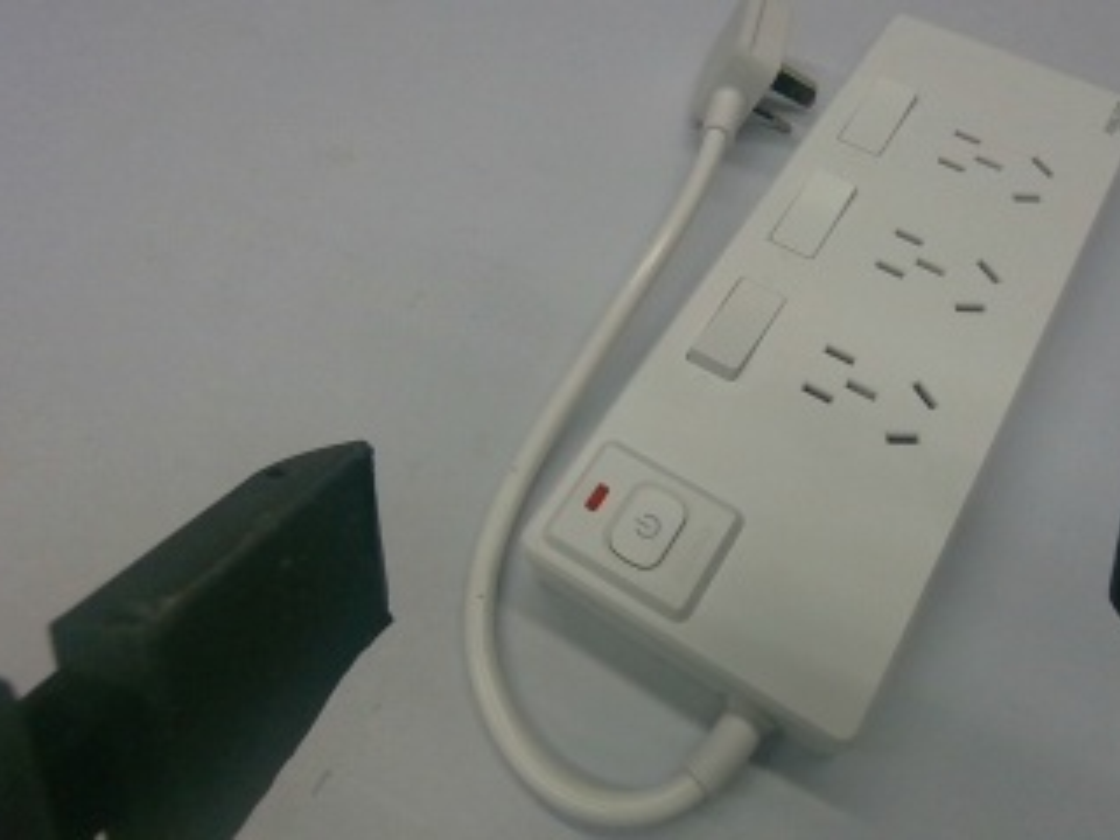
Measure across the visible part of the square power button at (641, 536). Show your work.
True size ≈ 1.8 cm
Endpoints: (626, 562), (668, 494)
Apparent size = √((668 - 626)² + (562 - 494)²) = 80 px
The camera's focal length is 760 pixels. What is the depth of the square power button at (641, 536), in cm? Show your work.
Depth = focal length × true size / apparent size = 760 × 1.8 / 80 = 17.1 cm
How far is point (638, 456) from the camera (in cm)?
18.2
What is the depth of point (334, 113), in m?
0.267
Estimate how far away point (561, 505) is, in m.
0.178
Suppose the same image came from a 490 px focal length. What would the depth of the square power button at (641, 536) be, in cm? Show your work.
Depth = focal length × true size / apparent size = 490 × 1.8 / 80 = 11.0 cm
